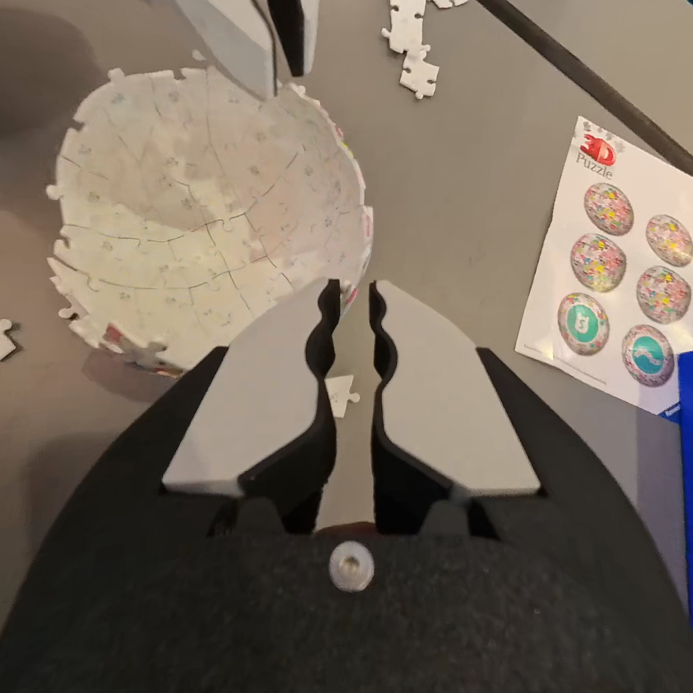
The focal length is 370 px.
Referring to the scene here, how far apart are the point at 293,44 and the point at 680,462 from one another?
347mm

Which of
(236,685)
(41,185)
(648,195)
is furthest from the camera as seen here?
(648,195)

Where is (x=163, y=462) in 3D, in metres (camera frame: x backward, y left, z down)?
(-0.069, 0.033, 0.020)

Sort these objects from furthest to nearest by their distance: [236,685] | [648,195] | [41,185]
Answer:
[648,195] → [41,185] → [236,685]

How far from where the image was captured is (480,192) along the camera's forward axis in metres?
0.257

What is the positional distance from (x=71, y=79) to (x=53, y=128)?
34mm

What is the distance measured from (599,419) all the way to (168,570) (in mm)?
284

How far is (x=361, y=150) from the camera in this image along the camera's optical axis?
0.801 ft

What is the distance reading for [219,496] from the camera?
6.5 centimetres

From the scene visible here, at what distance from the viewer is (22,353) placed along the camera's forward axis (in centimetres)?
19.9

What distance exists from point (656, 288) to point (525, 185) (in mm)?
129

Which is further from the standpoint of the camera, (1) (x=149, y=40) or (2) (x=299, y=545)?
(1) (x=149, y=40)

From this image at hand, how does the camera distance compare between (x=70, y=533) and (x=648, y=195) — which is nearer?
(x=70, y=533)

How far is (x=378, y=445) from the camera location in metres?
0.073

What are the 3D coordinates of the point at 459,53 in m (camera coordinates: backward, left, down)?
(-0.266, -0.090, -0.233)

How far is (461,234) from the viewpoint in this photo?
0.823 feet

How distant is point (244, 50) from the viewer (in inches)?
4.17

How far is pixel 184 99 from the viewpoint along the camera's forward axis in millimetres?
152

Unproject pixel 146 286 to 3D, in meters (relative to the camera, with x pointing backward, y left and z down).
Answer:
(-0.175, 0.096, -0.030)

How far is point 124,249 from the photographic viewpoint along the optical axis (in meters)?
0.169

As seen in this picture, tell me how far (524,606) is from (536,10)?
42.4 centimetres

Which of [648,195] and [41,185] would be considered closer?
[41,185]
